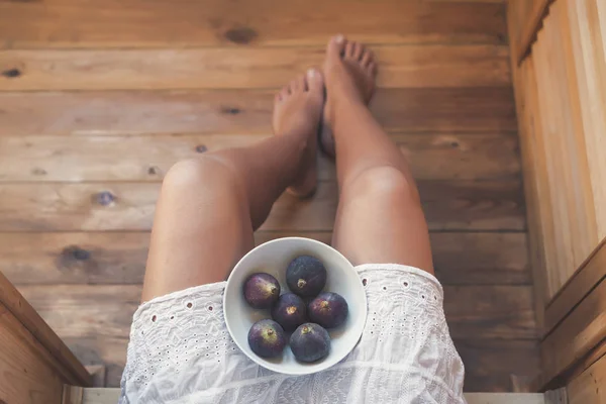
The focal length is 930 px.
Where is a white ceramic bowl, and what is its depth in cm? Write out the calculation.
Pixel: (277, 268)
Opposite edges: (227, 285), (366, 316)
Size in pixels = √((366 − 227)² + (316 − 285)²) = 142 px
Actual size ≈ 16.1 cm
Depth = focal length × actual size / size in pixels = 930 × 16.1 / 142 = 105.4 cm
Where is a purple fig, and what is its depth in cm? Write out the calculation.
Pixel: (306, 276)
Opposite edges: (297, 257), (315, 295)
Size in pixels = √((315 − 297)² + (295 − 257)²) = 42 px
Actual size ≈ 4.8 cm
Depth = focal length × actual size / size in pixels = 930 × 4.8 / 42 = 106.3 cm
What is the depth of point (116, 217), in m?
1.509
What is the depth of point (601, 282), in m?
1.203
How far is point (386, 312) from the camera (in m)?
1.042
